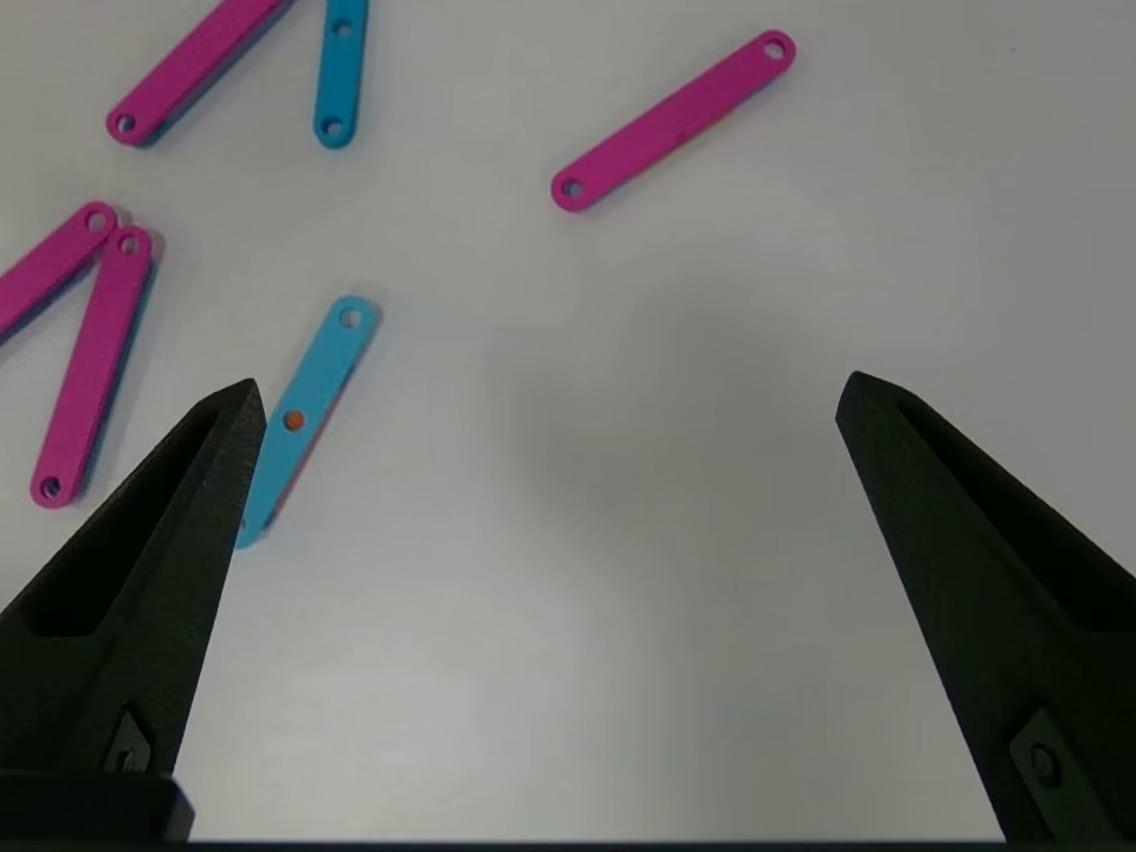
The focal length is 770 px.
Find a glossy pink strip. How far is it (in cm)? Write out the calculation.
Position in the image: (94, 365)
Opposite edges: (49, 507), (138, 228)
Apparent size = √((138 - 49)² + (507 - 228)²) = 293 px
True size ≈ 12.8 cm
Depth = focal length × true size / apparent size = 770 × 12.8 / 293 = 33.6 cm
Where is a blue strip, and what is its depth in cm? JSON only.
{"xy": [336, 114], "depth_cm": 35.0}
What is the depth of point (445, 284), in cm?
34.5
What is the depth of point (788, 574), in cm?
31.9
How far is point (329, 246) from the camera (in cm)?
35.0
